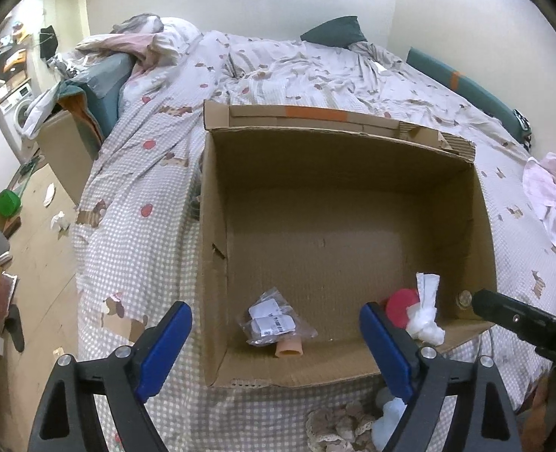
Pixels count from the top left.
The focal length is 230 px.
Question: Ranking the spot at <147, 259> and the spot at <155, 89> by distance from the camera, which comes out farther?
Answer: The spot at <155, 89>

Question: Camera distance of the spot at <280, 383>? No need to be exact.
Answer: ~0.13m

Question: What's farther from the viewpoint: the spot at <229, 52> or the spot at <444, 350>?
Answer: The spot at <229, 52>

